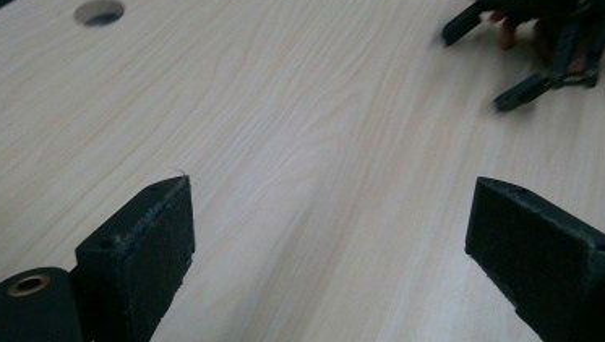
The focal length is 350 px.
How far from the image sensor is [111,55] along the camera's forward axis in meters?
0.326

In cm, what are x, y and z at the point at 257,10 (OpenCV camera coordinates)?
(-4.9, -17.4, 38.0)

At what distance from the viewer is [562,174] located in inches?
11.46

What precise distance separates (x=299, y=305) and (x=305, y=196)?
78 mm

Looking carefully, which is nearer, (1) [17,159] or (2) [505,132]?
(1) [17,159]

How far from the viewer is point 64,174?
0.847 ft

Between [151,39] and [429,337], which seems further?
[151,39]

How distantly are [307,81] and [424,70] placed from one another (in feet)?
0.386

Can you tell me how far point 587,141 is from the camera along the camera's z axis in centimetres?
31.2

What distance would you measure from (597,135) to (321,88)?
252mm

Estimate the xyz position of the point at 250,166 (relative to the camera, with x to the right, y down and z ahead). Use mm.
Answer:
(-40, -4, 274)

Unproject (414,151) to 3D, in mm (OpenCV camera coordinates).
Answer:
(93, -16, 292)

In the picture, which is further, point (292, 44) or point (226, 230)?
point (292, 44)

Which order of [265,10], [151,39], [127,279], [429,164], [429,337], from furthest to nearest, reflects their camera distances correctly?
1. [265,10]
2. [151,39]
3. [429,164]
4. [429,337]
5. [127,279]

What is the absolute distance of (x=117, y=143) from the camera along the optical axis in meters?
0.276

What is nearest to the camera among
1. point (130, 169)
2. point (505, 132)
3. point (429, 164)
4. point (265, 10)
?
point (130, 169)

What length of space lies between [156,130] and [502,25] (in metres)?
0.365

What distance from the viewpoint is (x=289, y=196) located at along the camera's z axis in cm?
26.2

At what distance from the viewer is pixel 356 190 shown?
26.9 centimetres

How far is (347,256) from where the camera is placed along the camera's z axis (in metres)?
0.241

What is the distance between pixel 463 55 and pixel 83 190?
36.7 centimetres

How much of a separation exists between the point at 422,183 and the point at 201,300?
7.15 inches

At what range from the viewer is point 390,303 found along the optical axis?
0.742 feet
